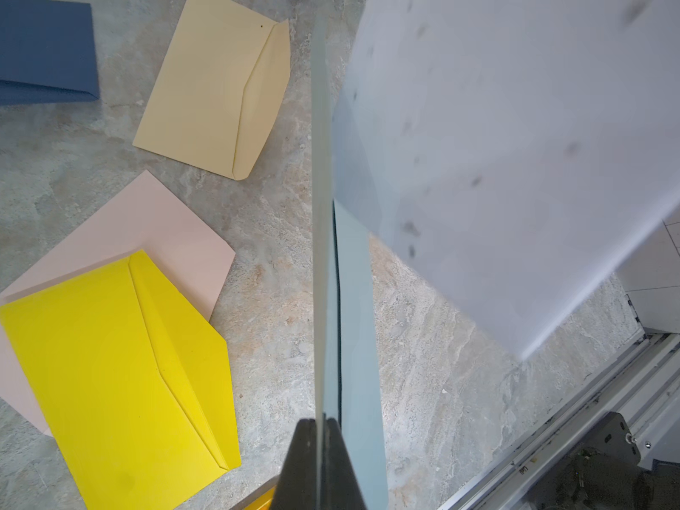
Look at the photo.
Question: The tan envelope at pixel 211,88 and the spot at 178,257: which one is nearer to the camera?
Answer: the spot at 178,257

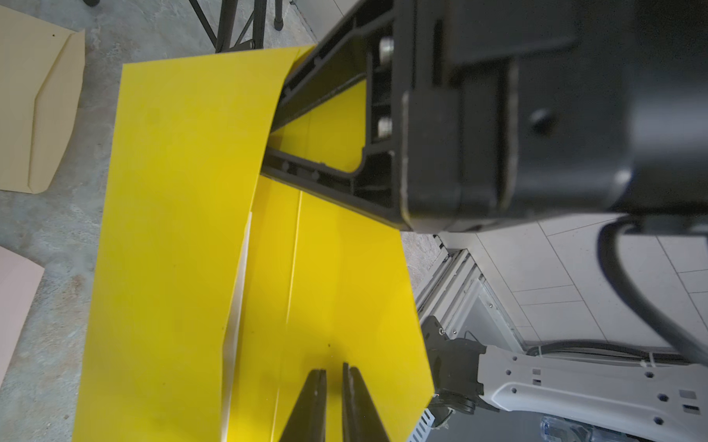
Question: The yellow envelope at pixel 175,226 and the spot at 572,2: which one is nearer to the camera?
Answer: the spot at 572,2

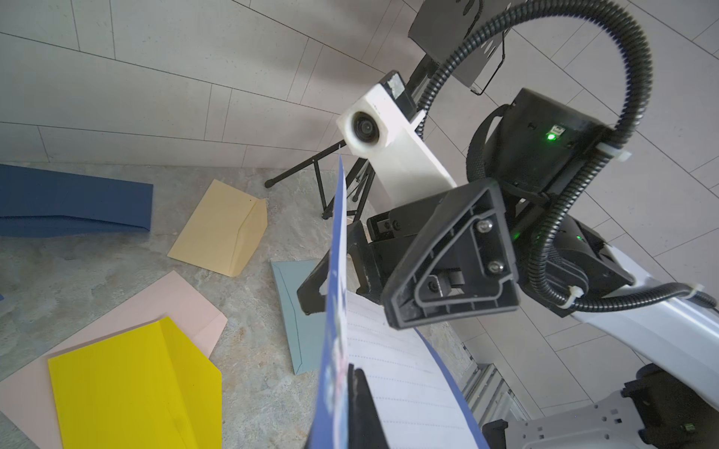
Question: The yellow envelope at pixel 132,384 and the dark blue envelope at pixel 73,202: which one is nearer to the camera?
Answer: the yellow envelope

